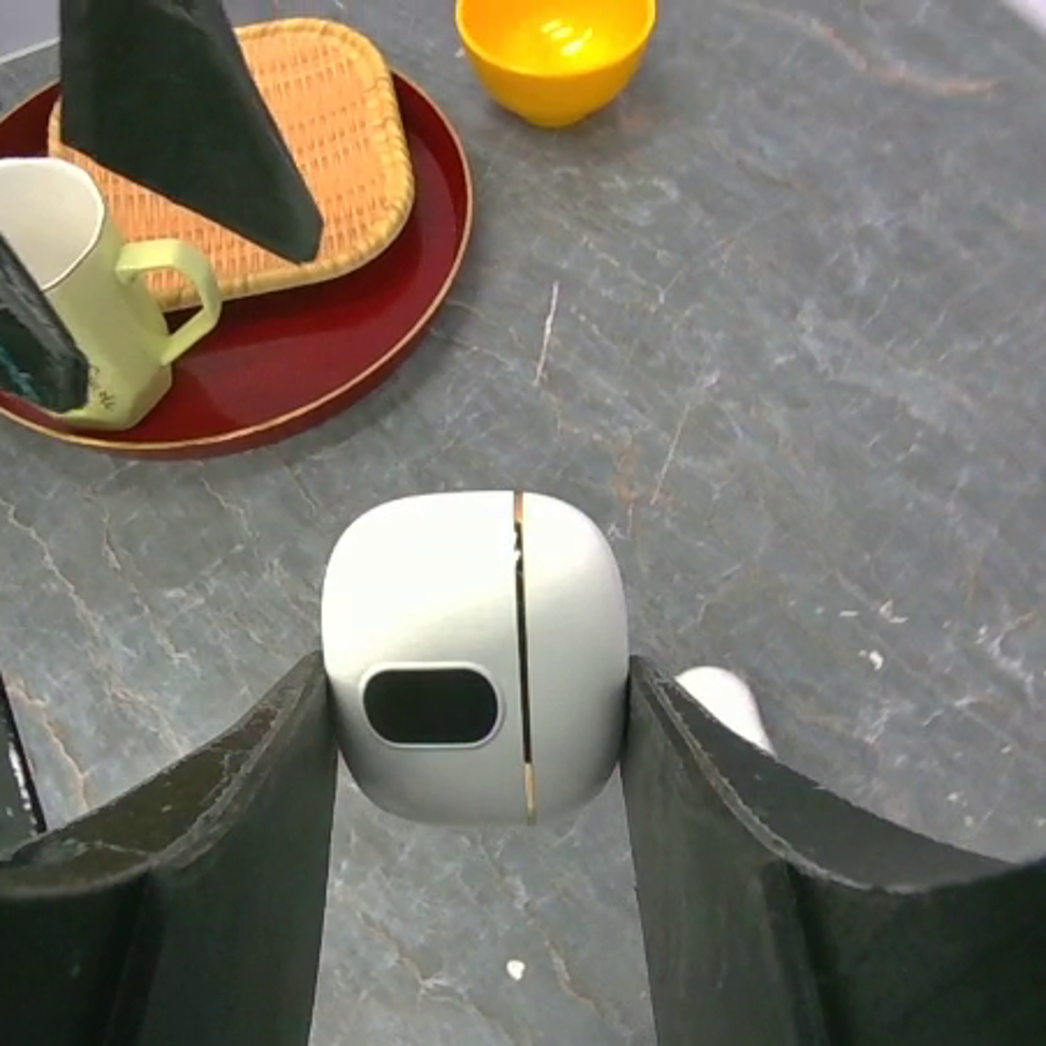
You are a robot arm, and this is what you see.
is the case thinner than 3cm across no
Estimate the distance between the camera and the woven mat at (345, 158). Answer in cm. 51.0cm
Please report the distance between the lens and the case. Answer in cm. 12.3cm
